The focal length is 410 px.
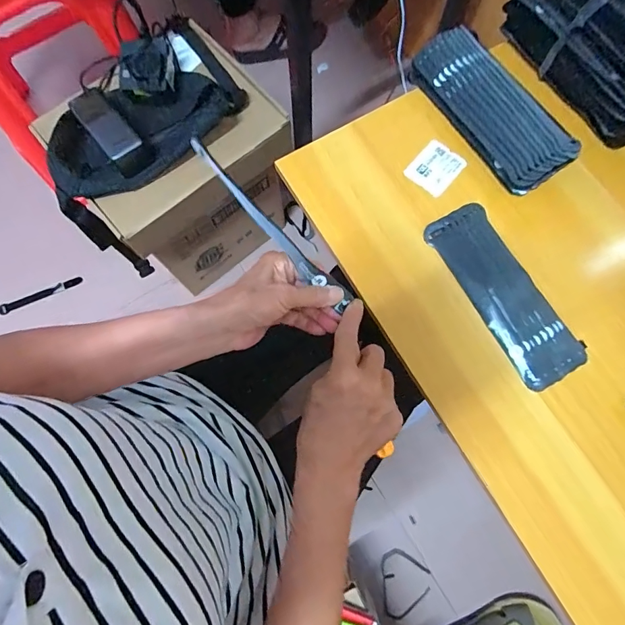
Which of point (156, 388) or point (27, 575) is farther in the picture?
point (156, 388)

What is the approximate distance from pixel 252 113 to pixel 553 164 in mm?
448

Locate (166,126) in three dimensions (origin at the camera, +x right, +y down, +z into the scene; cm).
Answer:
(-23.0, -29.3, 63.9)

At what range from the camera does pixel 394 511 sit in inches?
32.56

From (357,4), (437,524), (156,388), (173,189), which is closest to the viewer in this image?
(156,388)

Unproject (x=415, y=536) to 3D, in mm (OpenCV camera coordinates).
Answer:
(205, 446, 810)

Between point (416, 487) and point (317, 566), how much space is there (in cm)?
59.3

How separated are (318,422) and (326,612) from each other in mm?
132

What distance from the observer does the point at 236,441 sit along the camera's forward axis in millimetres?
400

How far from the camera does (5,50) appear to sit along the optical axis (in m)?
1.035

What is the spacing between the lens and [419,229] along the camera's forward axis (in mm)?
444

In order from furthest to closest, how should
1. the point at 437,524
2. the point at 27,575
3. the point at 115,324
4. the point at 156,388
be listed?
the point at 437,524
the point at 156,388
the point at 115,324
the point at 27,575

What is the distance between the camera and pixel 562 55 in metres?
0.455

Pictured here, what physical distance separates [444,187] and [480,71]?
13.7 cm

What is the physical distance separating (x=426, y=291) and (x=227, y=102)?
0.465 m

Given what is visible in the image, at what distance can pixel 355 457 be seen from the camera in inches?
12.34

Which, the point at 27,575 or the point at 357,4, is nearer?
the point at 27,575

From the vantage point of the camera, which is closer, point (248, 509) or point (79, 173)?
point (248, 509)

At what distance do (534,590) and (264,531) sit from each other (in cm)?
69.6

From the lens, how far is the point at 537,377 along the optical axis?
401mm

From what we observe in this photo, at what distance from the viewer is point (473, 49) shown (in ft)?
1.537

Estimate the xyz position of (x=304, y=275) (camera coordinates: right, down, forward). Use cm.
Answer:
(-0.7, -3.3, 35.4)

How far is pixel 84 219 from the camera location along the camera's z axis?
63.5cm
